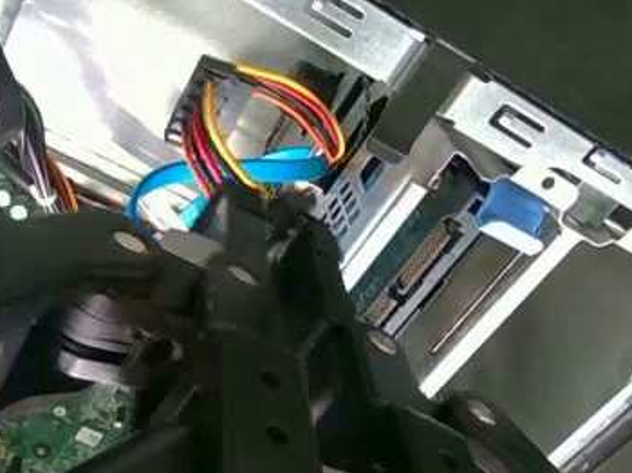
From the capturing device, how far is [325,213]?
23.5 centimetres

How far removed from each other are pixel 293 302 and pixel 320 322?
1.1 centimetres

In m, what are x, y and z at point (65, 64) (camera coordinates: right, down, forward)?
(-0.109, -0.076, 0.307)

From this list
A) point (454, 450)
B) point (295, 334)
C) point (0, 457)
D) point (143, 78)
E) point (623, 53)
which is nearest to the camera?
point (454, 450)

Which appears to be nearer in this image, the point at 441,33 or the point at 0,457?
the point at 441,33

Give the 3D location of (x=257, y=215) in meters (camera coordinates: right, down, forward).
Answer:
(-0.012, -0.004, 0.148)

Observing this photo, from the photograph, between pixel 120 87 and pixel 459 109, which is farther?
pixel 120 87

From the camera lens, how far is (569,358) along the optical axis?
0.250 m

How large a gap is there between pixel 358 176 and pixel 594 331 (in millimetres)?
93

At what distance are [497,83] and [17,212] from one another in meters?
0.231

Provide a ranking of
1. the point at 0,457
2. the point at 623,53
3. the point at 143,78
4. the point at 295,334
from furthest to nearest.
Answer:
the point at 0,457 → the point at 143,78 → the point at 623,53 → the point at 295,334

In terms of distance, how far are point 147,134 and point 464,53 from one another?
21.1 cm

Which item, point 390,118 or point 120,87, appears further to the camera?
point 120,87

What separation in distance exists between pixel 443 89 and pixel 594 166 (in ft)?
0.132

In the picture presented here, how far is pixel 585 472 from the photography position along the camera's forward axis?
210 millimetres

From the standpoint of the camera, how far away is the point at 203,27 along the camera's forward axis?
1.008 ft

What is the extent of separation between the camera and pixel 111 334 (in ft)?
0.345

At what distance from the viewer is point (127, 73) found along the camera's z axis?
0.313m

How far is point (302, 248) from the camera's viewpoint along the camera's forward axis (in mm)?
149

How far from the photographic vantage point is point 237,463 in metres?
0.073

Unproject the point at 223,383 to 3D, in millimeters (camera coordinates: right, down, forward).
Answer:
(-11, 18, 84)

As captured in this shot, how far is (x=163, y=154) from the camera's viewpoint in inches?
13.06

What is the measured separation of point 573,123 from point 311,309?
6.9 centimetres
